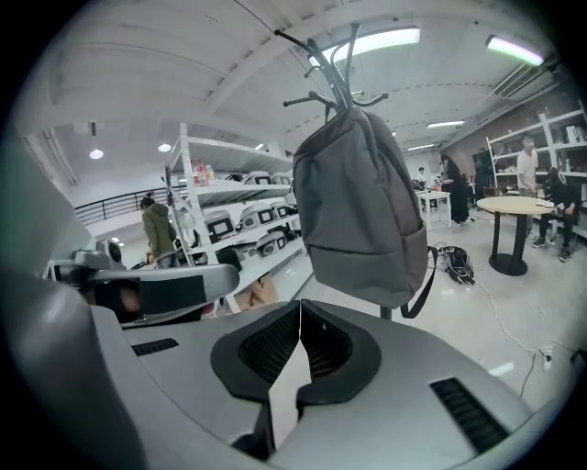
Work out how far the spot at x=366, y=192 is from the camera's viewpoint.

~213 mm

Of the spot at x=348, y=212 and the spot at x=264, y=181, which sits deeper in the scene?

the spot at x=264, y=181

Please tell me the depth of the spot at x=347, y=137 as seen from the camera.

~227 mm

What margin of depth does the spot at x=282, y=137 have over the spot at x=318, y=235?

~2332 mm

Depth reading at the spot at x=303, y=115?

~2186 mm

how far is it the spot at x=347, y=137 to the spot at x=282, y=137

~3170 mm

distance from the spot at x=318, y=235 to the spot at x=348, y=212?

~105 mm

